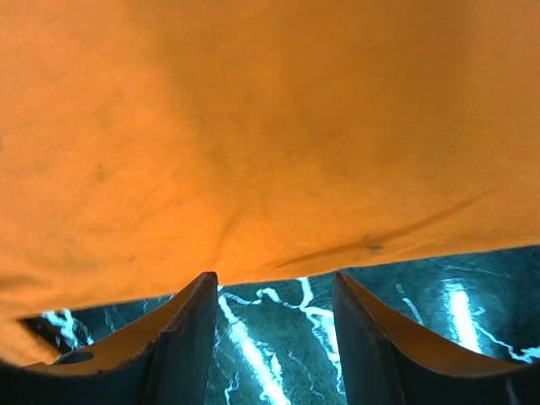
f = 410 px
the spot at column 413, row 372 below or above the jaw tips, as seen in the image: Below.
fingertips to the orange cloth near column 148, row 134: 0.095 m.
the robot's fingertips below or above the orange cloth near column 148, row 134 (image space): Below.
